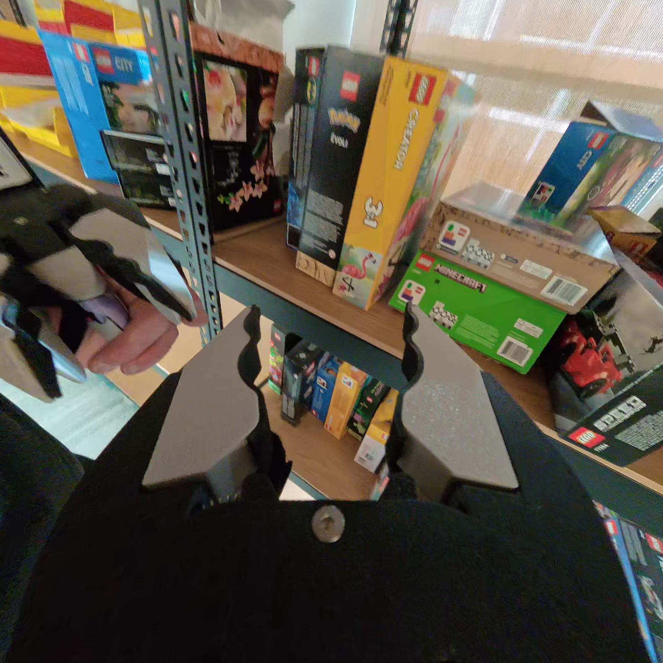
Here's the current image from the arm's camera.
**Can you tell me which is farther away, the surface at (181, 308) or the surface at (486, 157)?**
surface at (486, 157)

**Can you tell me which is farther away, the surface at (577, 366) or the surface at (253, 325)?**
surface at (577, 366)

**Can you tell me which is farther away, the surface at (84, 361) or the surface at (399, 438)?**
surface at (84, 361)

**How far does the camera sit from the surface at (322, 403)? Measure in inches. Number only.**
31.1

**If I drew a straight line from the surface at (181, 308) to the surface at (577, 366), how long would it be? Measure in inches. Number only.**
15.3

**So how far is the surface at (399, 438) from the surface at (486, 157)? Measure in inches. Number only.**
34.1

